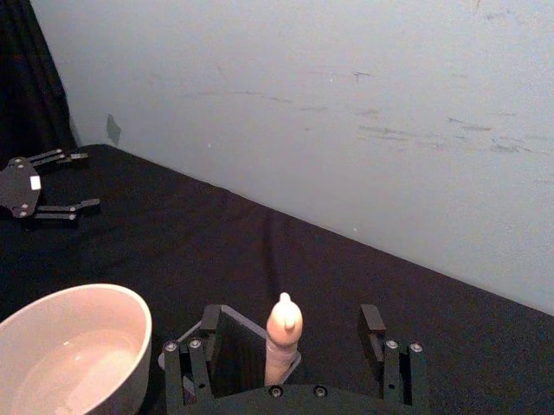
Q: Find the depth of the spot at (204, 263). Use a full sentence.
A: The spot at (204, 263) lies at roughly 437 millimetres from the camera.
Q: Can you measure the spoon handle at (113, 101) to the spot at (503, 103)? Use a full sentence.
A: The camera can't see the spoon handle from here.
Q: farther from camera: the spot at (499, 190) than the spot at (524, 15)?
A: Yes.
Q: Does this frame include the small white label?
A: Yes.
